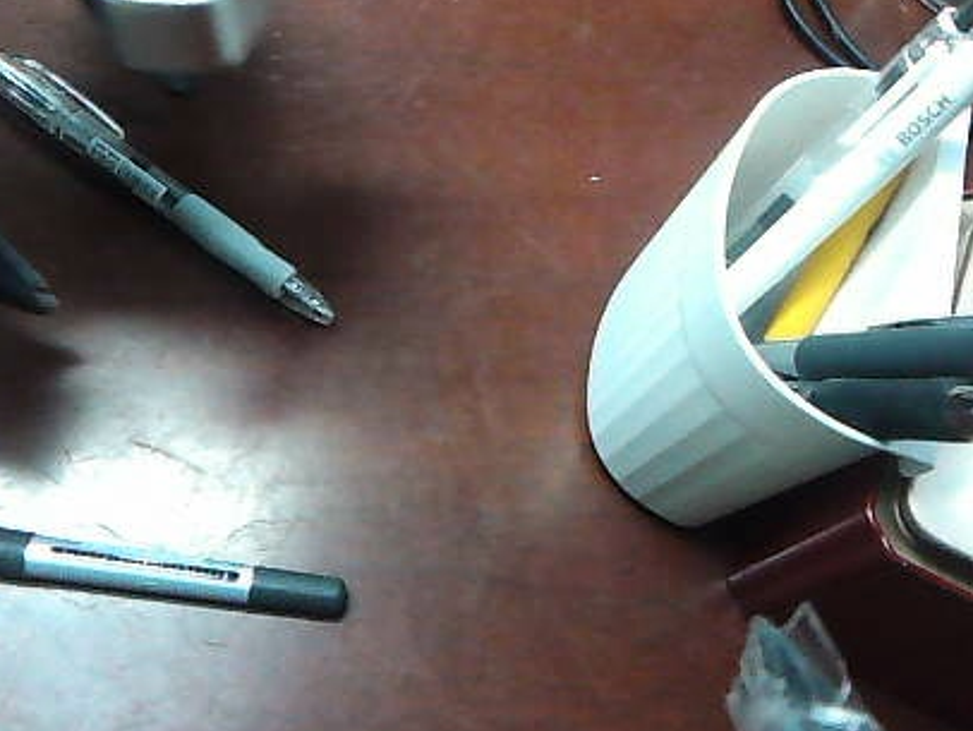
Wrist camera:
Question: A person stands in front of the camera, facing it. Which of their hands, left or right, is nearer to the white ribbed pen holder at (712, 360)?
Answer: left

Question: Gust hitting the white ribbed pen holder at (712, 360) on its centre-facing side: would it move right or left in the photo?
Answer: right

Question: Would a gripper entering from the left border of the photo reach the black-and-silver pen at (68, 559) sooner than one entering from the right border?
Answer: yes

